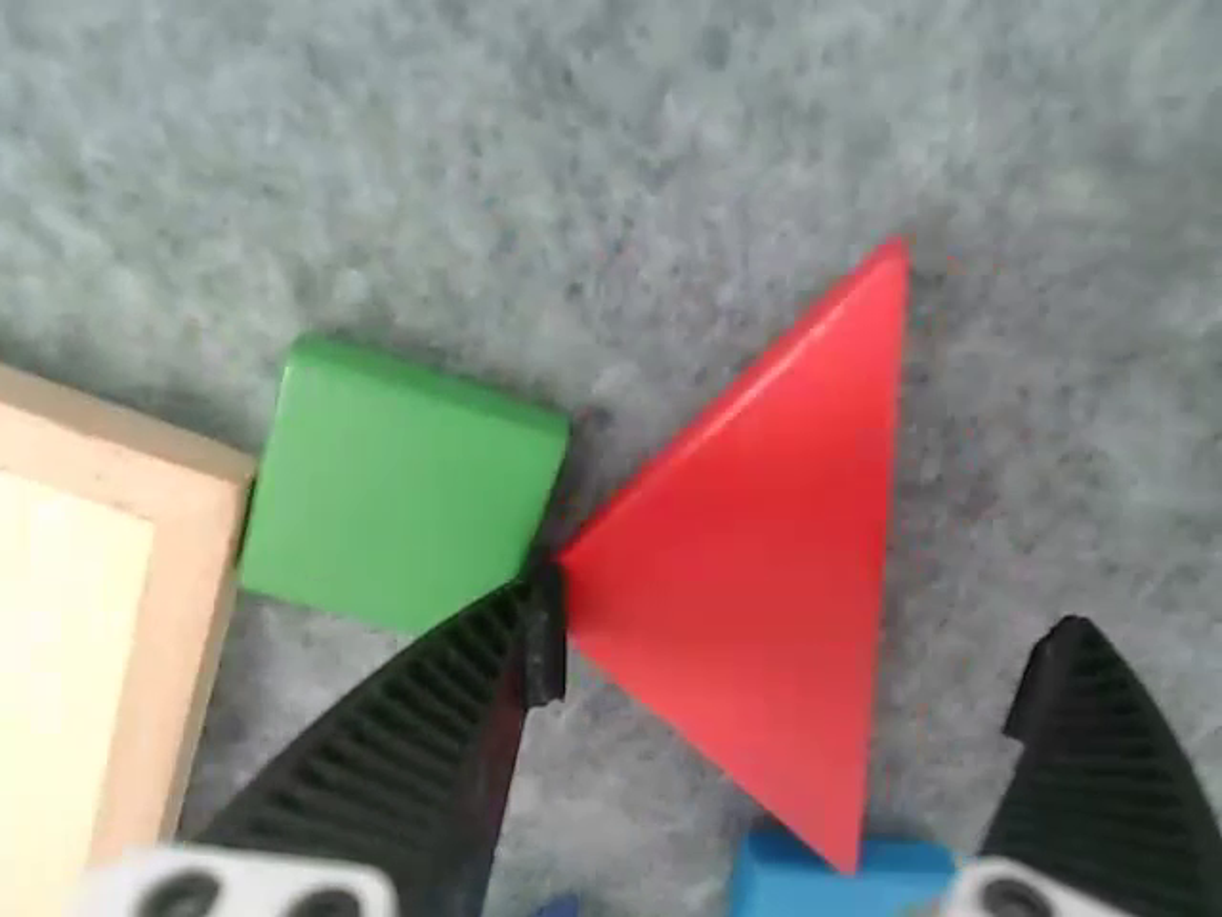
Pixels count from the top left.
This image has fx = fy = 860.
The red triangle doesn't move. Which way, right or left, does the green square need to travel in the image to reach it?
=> Right
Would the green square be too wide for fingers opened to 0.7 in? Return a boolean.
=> True
